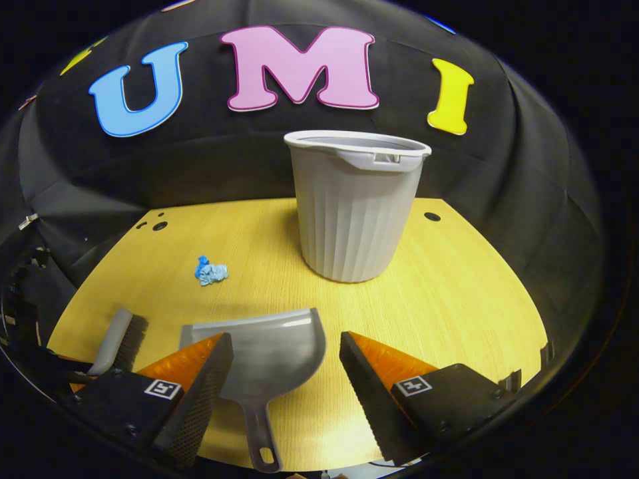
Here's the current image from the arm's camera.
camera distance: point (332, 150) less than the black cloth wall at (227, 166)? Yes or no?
yes
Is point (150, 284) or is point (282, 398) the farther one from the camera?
point (150, 284)
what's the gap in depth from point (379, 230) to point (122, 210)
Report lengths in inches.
9.1
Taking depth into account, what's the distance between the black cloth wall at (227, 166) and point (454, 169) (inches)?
27.5
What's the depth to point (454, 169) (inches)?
21.8
